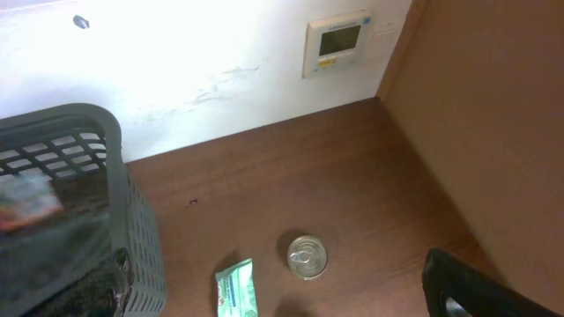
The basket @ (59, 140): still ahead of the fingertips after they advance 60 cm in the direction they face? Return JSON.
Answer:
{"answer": false}
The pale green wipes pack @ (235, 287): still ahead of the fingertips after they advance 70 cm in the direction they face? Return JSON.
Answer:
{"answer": false}
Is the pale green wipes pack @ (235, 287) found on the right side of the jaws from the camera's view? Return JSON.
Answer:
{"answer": false}
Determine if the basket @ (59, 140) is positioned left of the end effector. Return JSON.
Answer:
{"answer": true}
